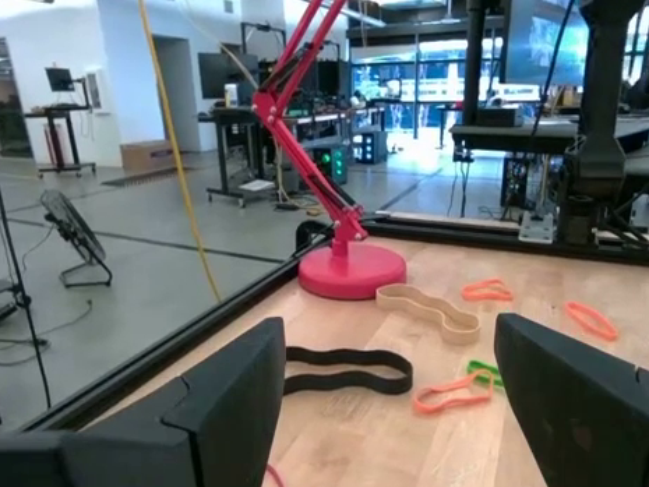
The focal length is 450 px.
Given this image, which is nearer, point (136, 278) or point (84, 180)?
point (136, 278)

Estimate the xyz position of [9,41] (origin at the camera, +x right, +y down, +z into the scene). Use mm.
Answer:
(-3517, -2260, 5212)

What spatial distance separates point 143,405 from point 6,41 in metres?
6.638

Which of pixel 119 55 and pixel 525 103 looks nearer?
pixel 525 103

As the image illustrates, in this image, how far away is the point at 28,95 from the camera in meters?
5.357

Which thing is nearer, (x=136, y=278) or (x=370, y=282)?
(x=370, y=282)

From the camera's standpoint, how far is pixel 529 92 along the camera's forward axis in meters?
1.365

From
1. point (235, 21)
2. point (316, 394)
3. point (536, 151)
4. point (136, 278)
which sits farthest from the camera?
point (235, 21)

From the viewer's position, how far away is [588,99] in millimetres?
621

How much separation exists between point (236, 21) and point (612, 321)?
5720 millimetres

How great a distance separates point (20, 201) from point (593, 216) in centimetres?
493.2

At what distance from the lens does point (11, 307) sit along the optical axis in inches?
89.28

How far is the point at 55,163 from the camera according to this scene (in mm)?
5450

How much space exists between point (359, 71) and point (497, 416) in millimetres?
4747

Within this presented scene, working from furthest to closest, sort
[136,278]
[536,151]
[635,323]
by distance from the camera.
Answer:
[136,278]
[536,151]
[635,323]

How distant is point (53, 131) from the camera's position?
533.2 centimetres

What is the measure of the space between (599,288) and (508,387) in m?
0.561

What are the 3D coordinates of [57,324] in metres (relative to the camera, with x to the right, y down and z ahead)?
(-1.271, 0.388, 2.201)

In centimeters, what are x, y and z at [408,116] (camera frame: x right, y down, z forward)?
(88.2, -133.0, 472.2)

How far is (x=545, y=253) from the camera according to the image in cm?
68.6

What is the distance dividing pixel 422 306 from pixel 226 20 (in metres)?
5.645

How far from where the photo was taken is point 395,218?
0.846 meters

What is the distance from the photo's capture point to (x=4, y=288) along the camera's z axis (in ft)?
7.735
